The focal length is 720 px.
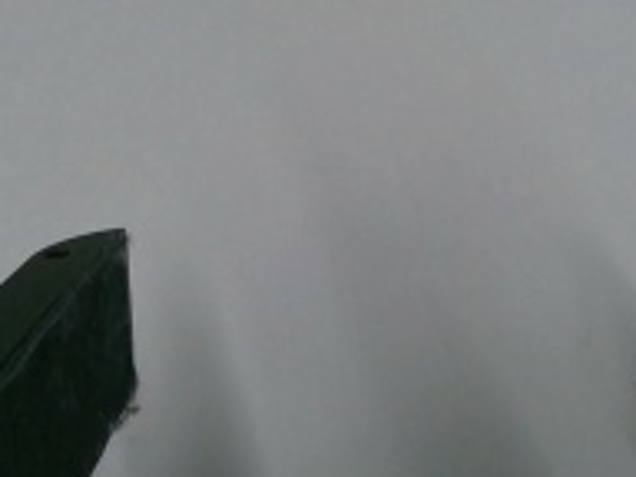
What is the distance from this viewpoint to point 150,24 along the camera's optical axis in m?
0.18

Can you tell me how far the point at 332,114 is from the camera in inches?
6.33

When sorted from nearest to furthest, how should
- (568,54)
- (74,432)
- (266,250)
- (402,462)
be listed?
(74,432)
(402,462)
(266,250)
(568,54)

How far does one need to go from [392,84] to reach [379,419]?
79 millimetres

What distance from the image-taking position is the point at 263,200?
0.15m

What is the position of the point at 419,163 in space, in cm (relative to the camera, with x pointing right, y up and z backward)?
(2.2, 1.6, -15.3)

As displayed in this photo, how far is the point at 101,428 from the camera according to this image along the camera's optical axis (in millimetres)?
88

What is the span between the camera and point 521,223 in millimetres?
145

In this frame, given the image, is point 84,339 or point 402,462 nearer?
point 84,339

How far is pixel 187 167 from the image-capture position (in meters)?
0.15

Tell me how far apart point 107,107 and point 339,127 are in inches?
2.06

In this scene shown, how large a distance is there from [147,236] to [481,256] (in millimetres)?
66

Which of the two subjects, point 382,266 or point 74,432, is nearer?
point 74,432

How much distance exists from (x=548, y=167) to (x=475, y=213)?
0.02m

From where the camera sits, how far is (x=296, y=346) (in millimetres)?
131

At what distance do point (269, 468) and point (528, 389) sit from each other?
0.05m

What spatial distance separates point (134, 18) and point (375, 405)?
11.3 cm

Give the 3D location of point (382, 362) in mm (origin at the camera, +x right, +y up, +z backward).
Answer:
(12, -22, -129)

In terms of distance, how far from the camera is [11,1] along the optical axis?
18.1 centimetres

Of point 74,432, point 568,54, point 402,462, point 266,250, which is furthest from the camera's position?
point 568,54

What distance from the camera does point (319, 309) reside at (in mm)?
135

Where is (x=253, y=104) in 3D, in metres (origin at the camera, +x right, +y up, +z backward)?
(-0.015, 0.030, -0.162)

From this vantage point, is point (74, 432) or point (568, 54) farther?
point (568, 54)
